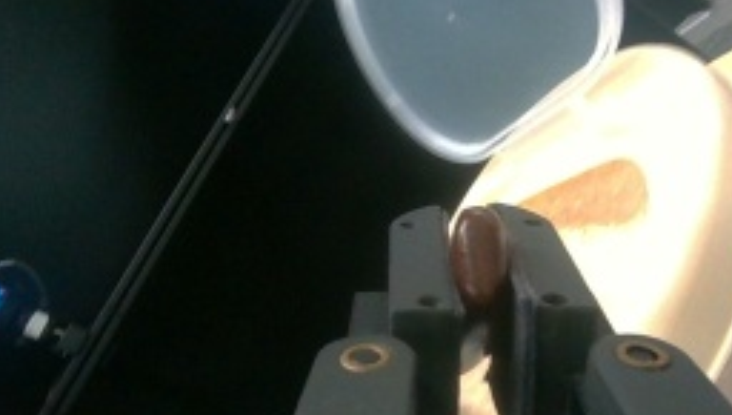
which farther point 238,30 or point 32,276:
Point 238,30.
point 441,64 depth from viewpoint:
30 cm.
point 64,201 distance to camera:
117 cm.
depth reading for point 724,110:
18 cm.
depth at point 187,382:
117 cm.
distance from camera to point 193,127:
127 cm.
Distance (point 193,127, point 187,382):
49 cm.
